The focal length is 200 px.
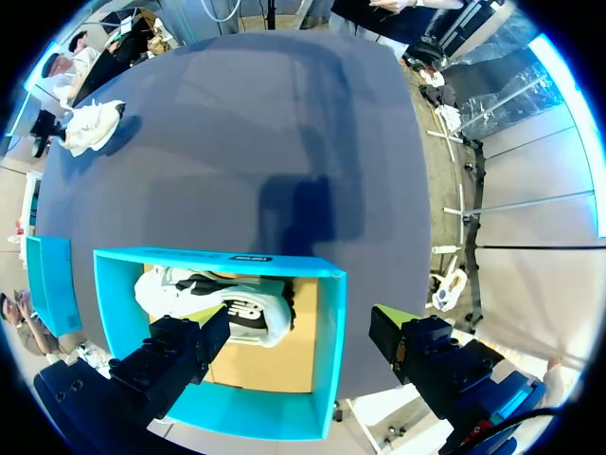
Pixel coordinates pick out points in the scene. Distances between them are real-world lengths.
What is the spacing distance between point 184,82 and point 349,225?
535mm

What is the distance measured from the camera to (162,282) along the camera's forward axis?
0.254 m

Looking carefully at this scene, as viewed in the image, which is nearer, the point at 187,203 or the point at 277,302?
the point at 277,302

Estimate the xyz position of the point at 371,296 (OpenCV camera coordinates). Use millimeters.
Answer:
(131, 120, 346)

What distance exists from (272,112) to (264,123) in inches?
1.24

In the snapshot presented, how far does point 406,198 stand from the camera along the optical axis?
35.8cm

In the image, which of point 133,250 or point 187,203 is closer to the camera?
point 133,250

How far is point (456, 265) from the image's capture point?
1156mm

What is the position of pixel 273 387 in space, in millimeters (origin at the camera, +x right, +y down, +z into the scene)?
(-58, 319, 318)

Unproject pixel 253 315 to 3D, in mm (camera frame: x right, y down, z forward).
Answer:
(-73, 127, 281)

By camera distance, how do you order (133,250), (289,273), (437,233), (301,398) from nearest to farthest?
1. (289,273)
2. (133,250)
3. (301,398)
4. (437,233)

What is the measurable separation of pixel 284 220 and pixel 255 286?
12.2cm

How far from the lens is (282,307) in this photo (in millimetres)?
256

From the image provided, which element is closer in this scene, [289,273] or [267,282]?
[289,273]

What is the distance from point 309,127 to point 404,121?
0.229m

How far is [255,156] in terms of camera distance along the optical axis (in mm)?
343

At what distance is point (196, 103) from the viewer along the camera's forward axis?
340 mm

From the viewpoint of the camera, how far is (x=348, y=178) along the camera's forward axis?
1.152 ft

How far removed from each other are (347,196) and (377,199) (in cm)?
6.0

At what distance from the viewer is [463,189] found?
46.89 inches

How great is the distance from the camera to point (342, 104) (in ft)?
1.174

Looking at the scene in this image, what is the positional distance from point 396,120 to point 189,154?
44.8cm

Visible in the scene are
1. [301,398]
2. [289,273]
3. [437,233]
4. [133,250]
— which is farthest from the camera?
[437,233]
